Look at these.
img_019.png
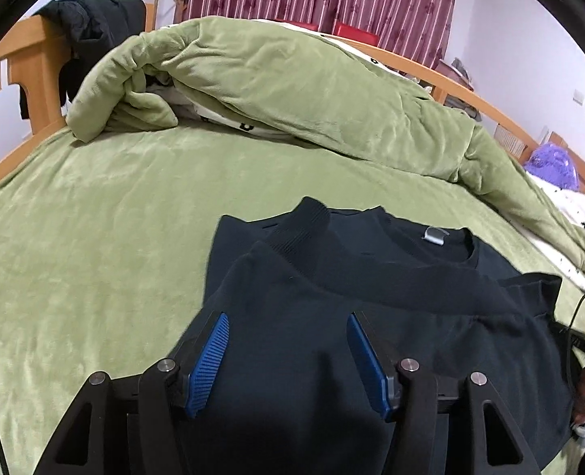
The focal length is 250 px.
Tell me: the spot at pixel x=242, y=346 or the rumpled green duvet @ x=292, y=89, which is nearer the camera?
The spot at pixel x=242, y=346, it seems.
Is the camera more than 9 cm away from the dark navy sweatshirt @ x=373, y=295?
yes
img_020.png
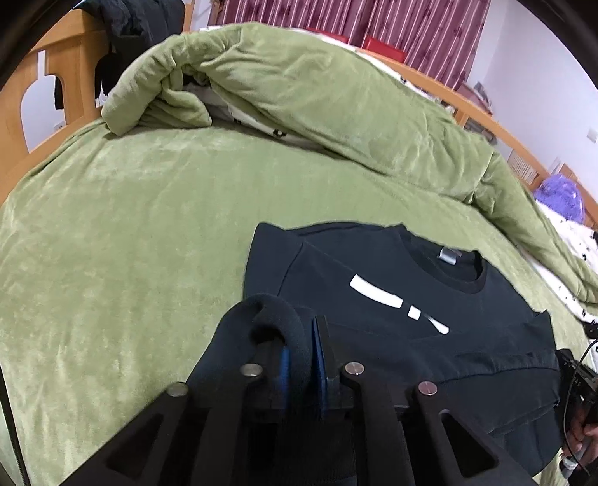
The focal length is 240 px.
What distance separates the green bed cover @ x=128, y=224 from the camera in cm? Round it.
23 cm or so.
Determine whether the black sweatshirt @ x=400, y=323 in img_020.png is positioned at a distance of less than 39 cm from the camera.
yes
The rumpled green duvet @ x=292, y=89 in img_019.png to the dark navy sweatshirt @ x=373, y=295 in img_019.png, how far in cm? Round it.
My estimate is 40 cm.
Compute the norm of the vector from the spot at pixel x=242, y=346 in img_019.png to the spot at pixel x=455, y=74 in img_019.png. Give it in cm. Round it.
About 227 cm.
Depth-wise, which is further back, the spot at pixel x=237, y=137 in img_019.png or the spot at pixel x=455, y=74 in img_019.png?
The spot at pixel x=455, y=74 in img_019.png.
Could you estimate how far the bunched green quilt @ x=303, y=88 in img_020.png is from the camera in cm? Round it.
Close to 40 cm.
